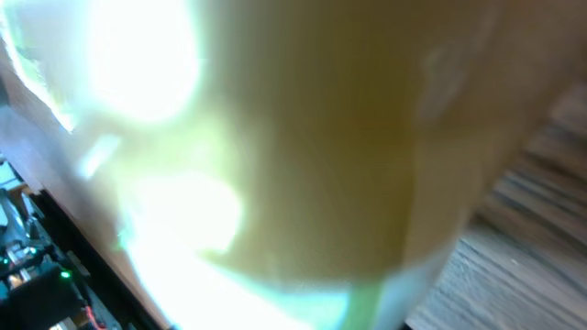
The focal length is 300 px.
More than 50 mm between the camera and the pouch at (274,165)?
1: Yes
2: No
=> 1
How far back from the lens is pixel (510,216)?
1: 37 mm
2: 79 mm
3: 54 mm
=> 2
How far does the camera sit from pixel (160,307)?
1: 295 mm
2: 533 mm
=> 1
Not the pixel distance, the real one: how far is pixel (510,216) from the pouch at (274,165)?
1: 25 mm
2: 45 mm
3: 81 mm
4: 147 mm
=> 3
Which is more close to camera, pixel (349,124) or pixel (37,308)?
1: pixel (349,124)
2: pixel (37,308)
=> 1
